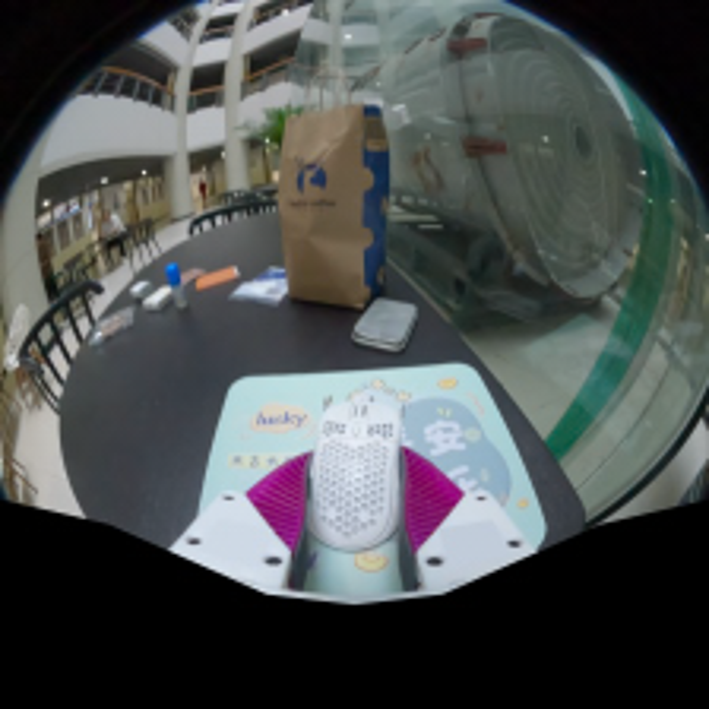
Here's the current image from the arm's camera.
Query: Tell me the distance between the brown paper bag at (324, 166) and the dark round table at (159, 365).
1) 177 millimetres
2) 95 millimetres
3) 51 millimetres
4) 331 millimetres
Result: 4) 331 millimetres
Query: Tell me the distance between the spot at pixel (134, 428) and the pale teal printed mouse mat at (454, 413).
1) 175 millimetres
2) 91 millimetres
3) 643 millimetres
4) 336 millimetres
Result: 4) 336 millimetres
Query: Tell me the distance between the spot at pixel (375, 144) and the spot at pixel (257, 561).
1) 728 millimetres
2) 369 millimetres
Result: 2) 369 millimetres
Query: Tell me the distance between the spot at pixel (197, 422) and the spot at pixel (261, 270).
1) 601 millimetres
2) 388 millimetres
Result: 2) 388 millimetres
Query: Tell me the distance between the spot at pixel (150, 371) and the spot at pixel (302, 384).
1) 221 millimetres
2) 458 millimetres
Result: 1) 221 millimetres
